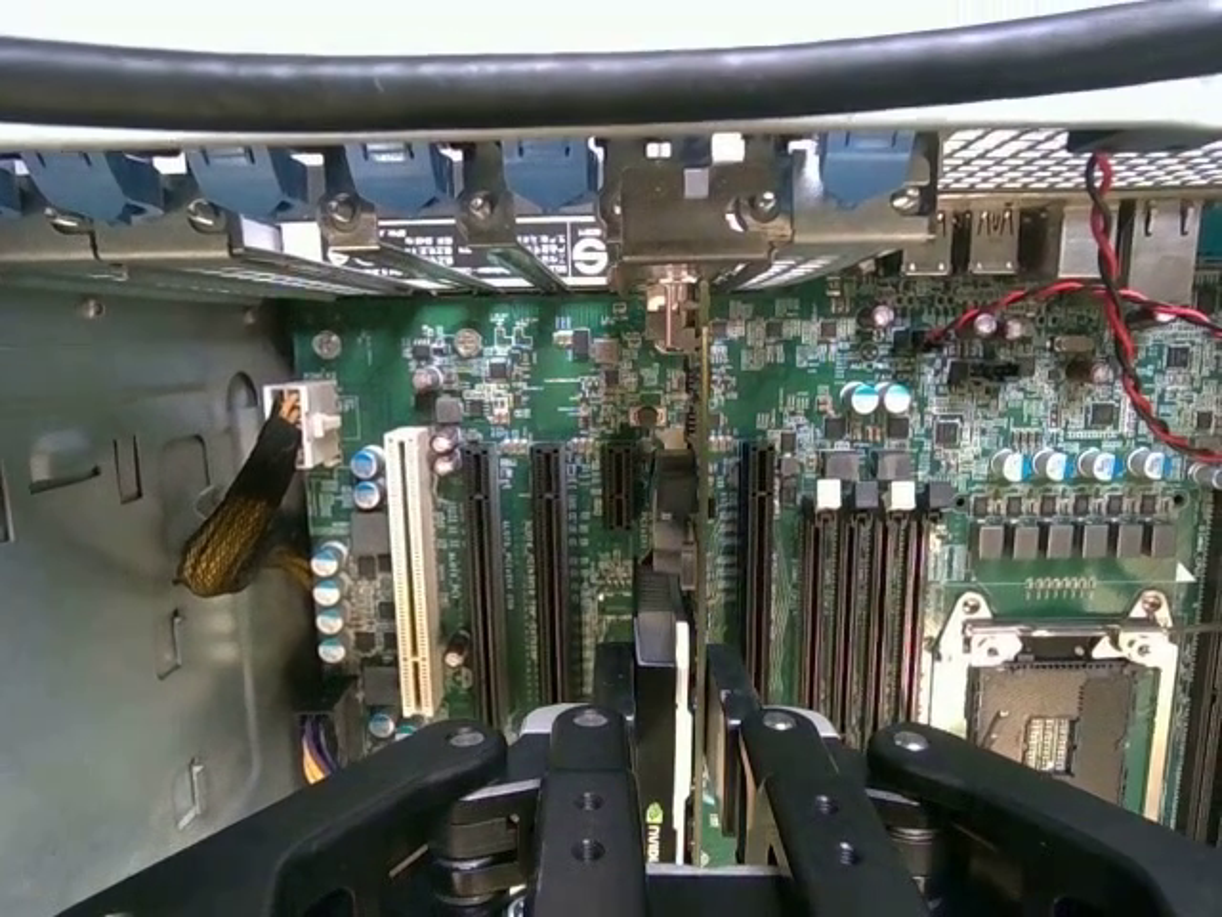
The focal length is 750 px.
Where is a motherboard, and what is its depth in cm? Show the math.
Location: (957, 543)
Opposite edges: (307, 490), (1208, 559)
Apparent span = sqrt((1208 - 307)**2 + (559 - 490)**2) = 904 px
Physical span ~ 27.5 cm
Distance = focal length * physical span / apparent span = 750 * 27.5 / 904 = 22.8 cm
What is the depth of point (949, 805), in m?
0.10
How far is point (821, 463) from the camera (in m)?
0.22
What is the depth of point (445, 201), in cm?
10.3
